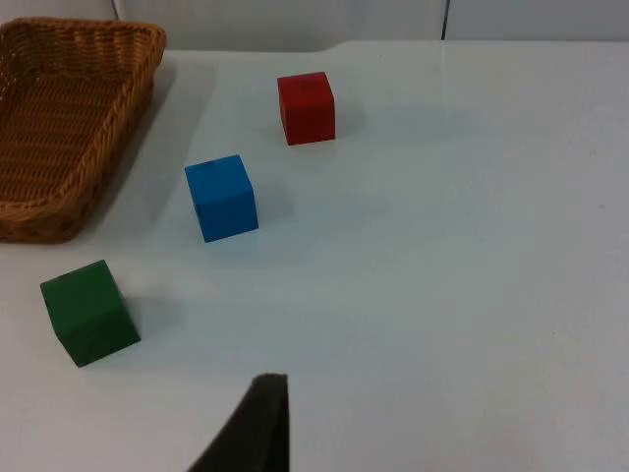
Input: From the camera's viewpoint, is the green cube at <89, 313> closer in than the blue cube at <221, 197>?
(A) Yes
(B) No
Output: A
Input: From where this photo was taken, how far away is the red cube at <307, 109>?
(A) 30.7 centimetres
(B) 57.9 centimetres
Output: B
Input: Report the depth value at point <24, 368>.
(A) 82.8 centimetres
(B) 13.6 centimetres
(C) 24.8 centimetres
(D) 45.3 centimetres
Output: D
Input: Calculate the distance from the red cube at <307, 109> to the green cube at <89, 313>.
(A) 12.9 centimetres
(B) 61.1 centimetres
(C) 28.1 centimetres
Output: C
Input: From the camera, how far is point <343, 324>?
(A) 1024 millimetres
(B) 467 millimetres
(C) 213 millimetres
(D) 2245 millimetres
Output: B
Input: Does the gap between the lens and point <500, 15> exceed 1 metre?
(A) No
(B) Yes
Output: A
